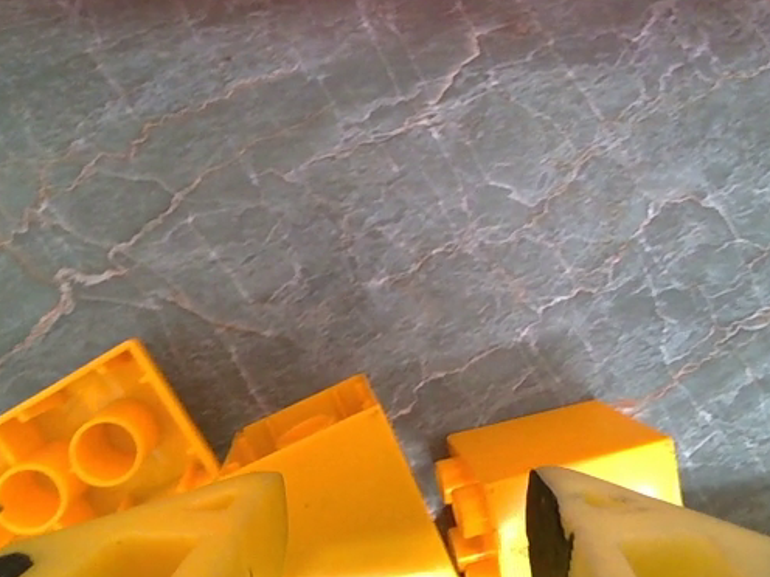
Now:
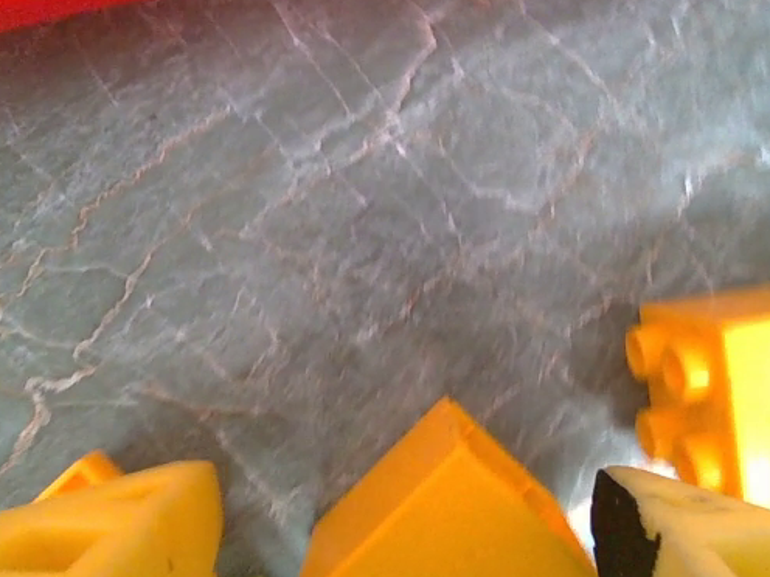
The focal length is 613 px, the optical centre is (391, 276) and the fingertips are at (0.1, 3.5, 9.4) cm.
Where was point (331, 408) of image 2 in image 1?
[335, 341]
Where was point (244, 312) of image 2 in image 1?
[275, 244]
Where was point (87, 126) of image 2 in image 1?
[166, 52]
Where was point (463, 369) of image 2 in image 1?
[452, 327]
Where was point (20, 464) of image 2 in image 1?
[34, 347]
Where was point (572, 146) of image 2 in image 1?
[569, 160]
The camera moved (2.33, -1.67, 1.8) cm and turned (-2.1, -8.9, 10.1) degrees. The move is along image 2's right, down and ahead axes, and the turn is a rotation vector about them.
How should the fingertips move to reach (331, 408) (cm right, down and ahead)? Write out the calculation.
Match in image 1: (335, 341)
Lens distortion: small
Without the rotation = (335, 341) rotated by (2.1, 8.9, -10.1) degrees = (440, 319)
Disparity in x = 440 - 331 = 109 px
Pixels from centre = 440 - 391 = 49 px
Depth = (focal length · move right - pixels from centre · move ahead) / disparity = (613 · 2.33 - 49 · 1.8) / 109 = (1428.29 - 88.2) / 109 = 1340.09 / 109 = 12.3 cm
Right of the camera = (x - centre x) · depth / focal length = (331 - 391) · 12.3 / 613 = -1.2 cm
Down from the camera = (y - centre y) · depth / focal length = (408 - 276) · 12.3 / 613 = 2.6 cm
Offset = (right, down, depth) - fingertips = (-1.2, 2.6, 12.3) - (0.1, 3.5, 9.4) = (-1.3, -0.9, 2.9) cm
Between the fingers? no
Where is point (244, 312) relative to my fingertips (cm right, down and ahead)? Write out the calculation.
Match in image 1: (275, 244)
Lens distortion: small
Without the rotation = (275, 244) rotated by (2.1, 8.9, -10.1) degrees = (365, 234)
Disparity in x = 365 - 244 = 121 px
Pixels from centre = 365 - 391 = -26 px
Depth = (focal length · move right - pixels from centre · move ahead) / disparity = (613 · 2.33 - (-26) · 1.8) / 121 = (1428.29 - (-46.8)) / 121 = 1475.09 / 121 = 12.2 cm
Right of the camera = (x - centre x) · depth / focal length = (244 - 391) · 12.2 / 613 = -2.9 cm
Down from the camera = (y - centre y) · depth / focal length = (312 - 276) · 12.2 / 613 = 0.7 cm
Offset = (right, down, depth) - fingertips = (-2.9, 0.7, 12.2) - (0.1, 3.5, 9.4) = (-3.0, -2.8, 2.8) cm
Between the fingers? no
